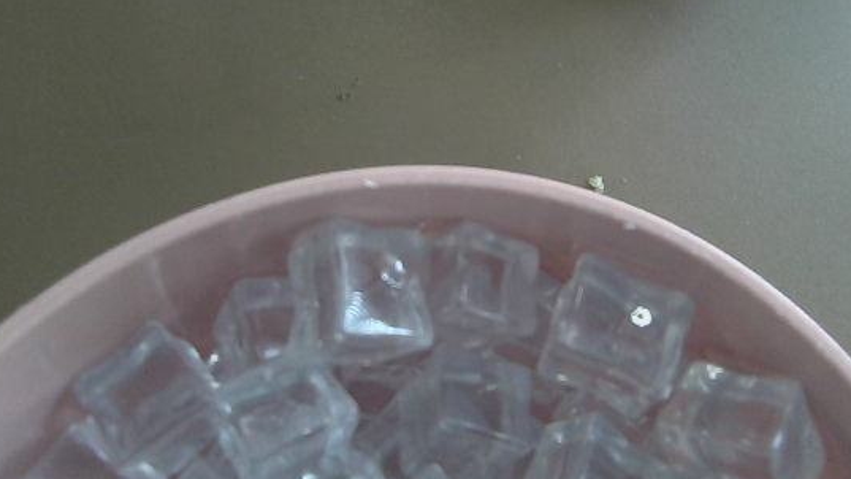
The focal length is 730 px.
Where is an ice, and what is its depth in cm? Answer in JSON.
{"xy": [587, 352], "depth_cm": 16.9}
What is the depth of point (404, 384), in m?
0.171
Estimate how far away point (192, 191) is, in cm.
21.9
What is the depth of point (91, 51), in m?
0.224
